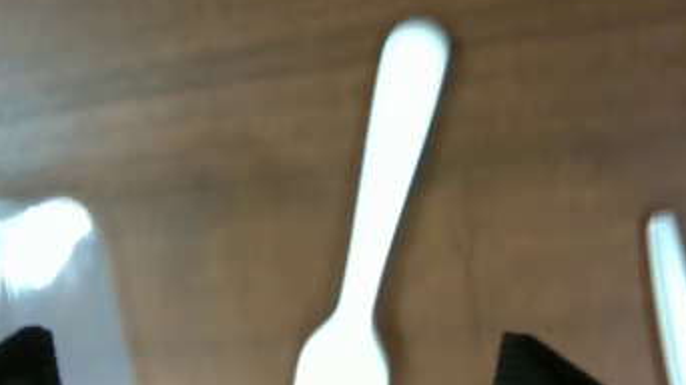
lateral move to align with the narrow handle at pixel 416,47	5 centimetres right
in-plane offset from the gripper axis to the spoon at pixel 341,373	2 centimetres right; 11 centimetres down
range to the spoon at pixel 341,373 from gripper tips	16 centimetres
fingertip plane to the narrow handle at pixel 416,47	15 centimetres
